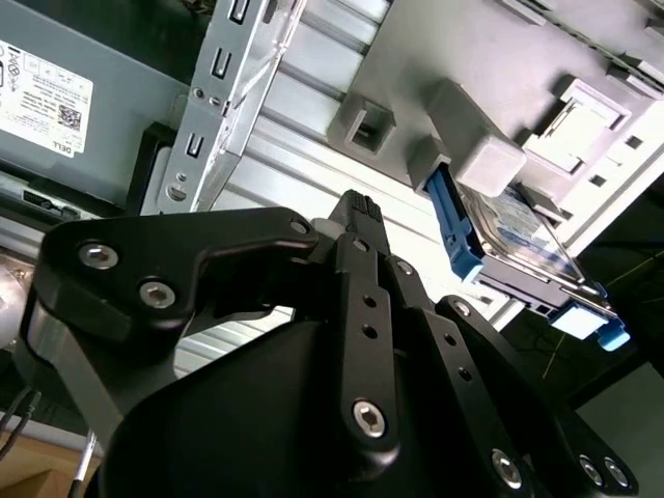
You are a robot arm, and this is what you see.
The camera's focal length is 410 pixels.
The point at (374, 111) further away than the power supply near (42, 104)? yes
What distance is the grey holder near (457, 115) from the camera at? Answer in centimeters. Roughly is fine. 26 cm
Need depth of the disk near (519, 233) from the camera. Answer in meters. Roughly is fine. 0.27 m
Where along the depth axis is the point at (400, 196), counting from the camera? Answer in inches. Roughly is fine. 15 in
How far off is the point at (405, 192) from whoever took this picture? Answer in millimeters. 380 mm
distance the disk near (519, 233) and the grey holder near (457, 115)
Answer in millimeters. 88 mm
